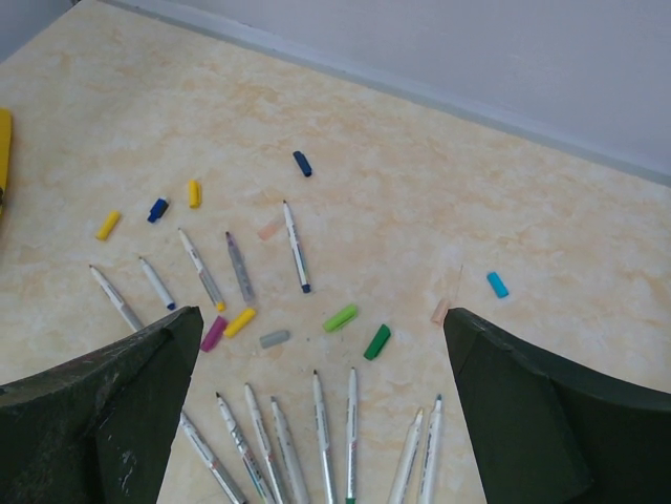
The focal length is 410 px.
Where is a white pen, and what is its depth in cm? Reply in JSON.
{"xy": [129, 315], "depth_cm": 47.6}
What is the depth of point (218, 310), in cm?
47.8
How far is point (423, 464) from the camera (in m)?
0.40
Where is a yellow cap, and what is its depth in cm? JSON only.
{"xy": [247, 314], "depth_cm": 46.7}
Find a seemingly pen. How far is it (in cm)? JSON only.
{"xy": [208, 282], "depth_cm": 49.0}
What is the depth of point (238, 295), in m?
0.49
